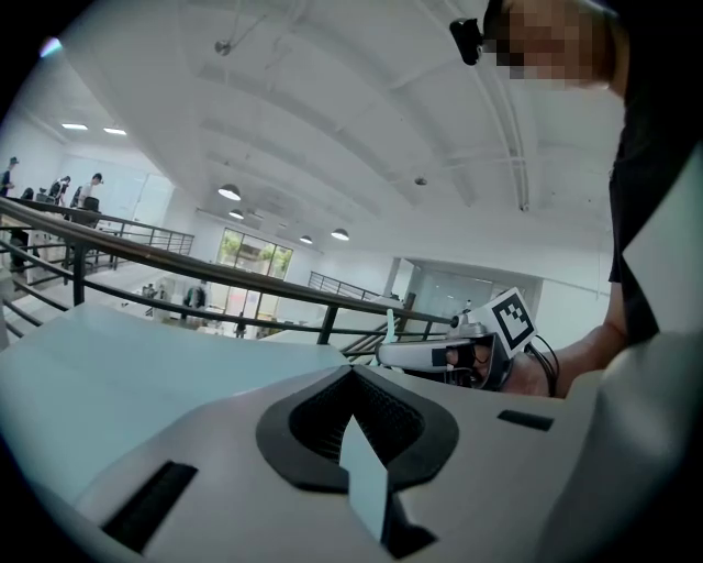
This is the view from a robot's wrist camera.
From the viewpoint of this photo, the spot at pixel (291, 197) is 17 feet away.
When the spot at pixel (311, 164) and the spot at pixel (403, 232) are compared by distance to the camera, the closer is the spot at pixel (311, 164).
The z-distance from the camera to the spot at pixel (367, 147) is 10 feet.
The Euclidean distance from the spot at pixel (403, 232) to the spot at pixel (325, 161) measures 10 feet.
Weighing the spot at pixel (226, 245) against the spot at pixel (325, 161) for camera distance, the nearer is the spot at pixel (325, 161).
